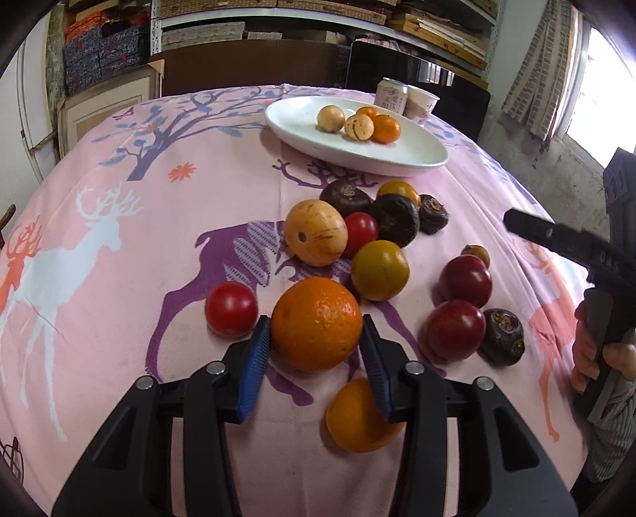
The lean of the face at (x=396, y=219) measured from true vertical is 31°.
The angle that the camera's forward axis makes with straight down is 40°.
